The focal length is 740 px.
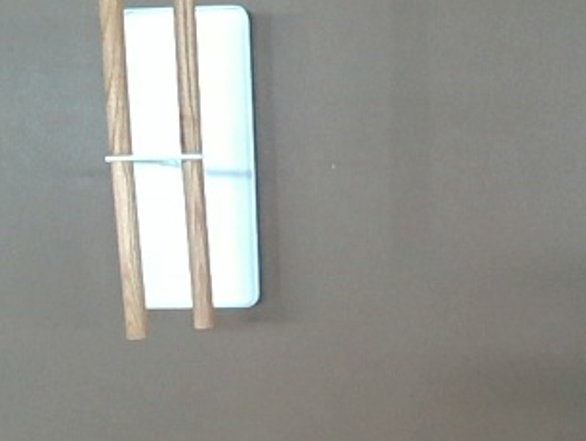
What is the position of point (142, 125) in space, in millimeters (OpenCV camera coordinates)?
(-120, -75, 622)

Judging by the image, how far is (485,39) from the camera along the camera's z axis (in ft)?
1.936

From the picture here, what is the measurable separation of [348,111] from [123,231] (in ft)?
0.693

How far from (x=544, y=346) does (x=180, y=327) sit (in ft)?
1.009

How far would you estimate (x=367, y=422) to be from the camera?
0.617 metres

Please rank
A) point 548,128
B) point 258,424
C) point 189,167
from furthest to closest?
point 258,424 > point 548,128 > point 189,167

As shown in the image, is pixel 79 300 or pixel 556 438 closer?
pixel 556 438

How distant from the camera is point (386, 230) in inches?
23.91

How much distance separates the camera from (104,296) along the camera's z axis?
0.640 metres

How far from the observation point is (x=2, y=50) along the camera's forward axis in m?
0.639

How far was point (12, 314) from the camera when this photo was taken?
0.650 metres

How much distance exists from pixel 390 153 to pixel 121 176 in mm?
220

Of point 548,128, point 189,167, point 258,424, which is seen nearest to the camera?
point 189,167

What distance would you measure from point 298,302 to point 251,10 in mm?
237

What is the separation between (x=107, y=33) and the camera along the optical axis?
492mm

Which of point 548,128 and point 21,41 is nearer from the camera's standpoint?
point 548,128

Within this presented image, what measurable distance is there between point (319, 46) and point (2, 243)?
1.023 feet

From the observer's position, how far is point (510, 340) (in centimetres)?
59.9

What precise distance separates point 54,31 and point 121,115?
18.0 cm

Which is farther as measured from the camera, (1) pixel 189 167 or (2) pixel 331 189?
(2) pixel 331 189

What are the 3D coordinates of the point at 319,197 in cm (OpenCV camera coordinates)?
(2.3, -1.8, 61.3)

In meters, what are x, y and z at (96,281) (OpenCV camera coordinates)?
(-0.165, 0.053, 0.640)

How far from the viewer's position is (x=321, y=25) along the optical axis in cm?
60.5
